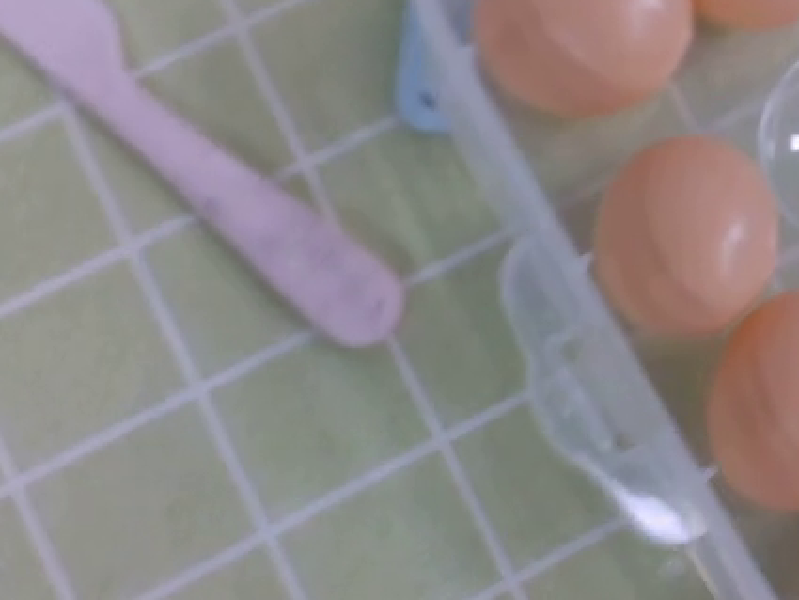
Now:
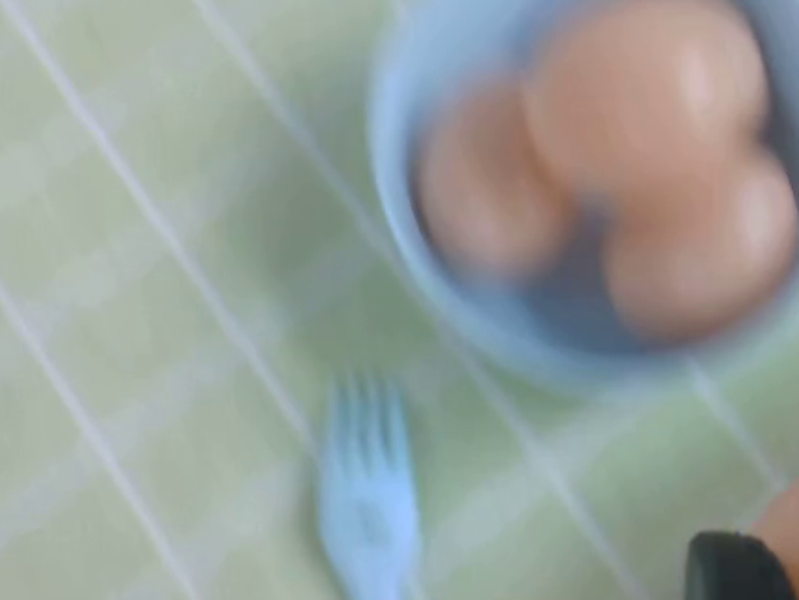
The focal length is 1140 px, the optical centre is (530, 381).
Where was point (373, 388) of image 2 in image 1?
out of view
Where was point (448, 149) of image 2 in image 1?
out of view
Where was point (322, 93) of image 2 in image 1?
out of view
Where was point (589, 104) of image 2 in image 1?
out of view
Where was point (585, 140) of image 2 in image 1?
out of view
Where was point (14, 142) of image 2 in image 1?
out of view
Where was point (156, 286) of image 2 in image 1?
out of view
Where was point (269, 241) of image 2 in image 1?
out of view
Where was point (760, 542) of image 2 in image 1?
on the gripper
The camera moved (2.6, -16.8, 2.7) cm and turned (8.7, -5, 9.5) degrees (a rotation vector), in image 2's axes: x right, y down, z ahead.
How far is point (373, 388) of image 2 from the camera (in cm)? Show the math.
Same point in image 1: out of view, so can't triangulate
Depth by eye ≈ 32.5 cm
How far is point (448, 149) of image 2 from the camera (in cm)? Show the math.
Same point in image 1: out of view, so can't triangulate
Depth by eye ≈ 29.8 cm
